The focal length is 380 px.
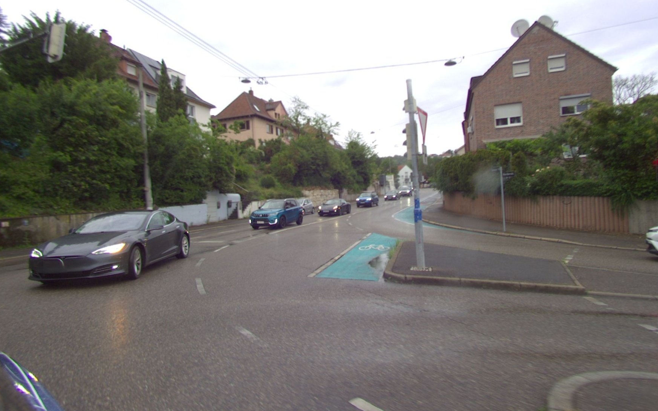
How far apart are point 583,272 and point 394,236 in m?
9.44

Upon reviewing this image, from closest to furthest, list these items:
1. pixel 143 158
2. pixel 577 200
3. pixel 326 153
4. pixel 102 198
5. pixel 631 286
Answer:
pixel 631 286
pixel 577 200
pixel 102 198
pixel 143 158
pixel 326 153

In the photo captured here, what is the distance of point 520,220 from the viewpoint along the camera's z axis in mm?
20798

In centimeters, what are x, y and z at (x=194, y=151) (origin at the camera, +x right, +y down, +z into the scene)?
(-867, -336, 2402)

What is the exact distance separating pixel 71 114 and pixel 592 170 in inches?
1091

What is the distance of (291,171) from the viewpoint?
40.7m

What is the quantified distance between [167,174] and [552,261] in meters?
21.3

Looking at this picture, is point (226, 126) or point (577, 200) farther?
point (226, 126)

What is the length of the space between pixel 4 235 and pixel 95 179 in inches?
204

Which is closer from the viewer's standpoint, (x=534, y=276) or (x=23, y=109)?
(x=534, y=276)

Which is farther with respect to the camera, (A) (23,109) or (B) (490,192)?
(B) (490,192)

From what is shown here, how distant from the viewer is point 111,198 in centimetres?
1983

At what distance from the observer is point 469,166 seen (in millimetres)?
23619

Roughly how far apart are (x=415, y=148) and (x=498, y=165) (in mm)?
16159

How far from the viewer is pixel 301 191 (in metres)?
46.7

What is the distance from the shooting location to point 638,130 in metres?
14.9

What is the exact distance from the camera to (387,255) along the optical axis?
12189mm

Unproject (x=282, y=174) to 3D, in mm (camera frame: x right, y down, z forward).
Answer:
(-5158, -3352, 41616)

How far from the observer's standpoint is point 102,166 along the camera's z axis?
1909 centimetres

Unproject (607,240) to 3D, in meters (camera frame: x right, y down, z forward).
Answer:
(12.02, 1.46, 16.35)

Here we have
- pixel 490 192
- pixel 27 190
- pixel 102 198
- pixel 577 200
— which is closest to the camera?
pixel 27 190

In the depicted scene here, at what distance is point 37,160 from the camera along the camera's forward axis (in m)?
17.3

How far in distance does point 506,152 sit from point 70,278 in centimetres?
2442
